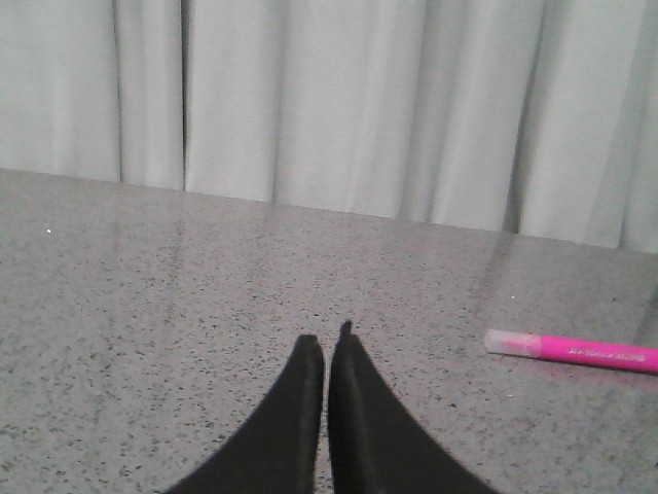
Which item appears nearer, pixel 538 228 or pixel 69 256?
pixel 69 256

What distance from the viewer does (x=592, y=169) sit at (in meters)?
0.61

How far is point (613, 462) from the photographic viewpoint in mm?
256

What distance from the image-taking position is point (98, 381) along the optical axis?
258mm

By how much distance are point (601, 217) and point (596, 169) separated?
6.4 cm

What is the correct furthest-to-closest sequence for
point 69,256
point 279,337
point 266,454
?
point 69,256, point 279,337, point 266,454

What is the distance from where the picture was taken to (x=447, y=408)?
278 mm

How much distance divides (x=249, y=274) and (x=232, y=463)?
0.35 m

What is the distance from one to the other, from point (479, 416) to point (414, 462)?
0.766 feet

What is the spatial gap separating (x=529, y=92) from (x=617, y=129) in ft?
0.36

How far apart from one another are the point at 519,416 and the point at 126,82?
51.4cm

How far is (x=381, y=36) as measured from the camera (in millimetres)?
548

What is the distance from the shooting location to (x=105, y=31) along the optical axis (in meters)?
0.55

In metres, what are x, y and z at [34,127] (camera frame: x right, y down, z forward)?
(-0.337, -0.111, 0.581)

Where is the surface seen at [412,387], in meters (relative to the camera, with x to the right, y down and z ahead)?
(0.048, 0.094, 0.291)

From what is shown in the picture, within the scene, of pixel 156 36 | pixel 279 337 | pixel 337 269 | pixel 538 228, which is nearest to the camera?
pixel 279 337

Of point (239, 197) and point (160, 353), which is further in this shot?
point (239, 197)

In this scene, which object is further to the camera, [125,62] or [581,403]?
[125,62]

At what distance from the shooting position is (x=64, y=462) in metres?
0.21

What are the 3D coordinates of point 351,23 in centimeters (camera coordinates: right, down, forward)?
(2.4, -22.7, 57.2)

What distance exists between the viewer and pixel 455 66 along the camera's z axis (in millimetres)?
590

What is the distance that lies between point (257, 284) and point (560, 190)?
419mm

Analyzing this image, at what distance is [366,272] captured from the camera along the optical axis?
44.4cm
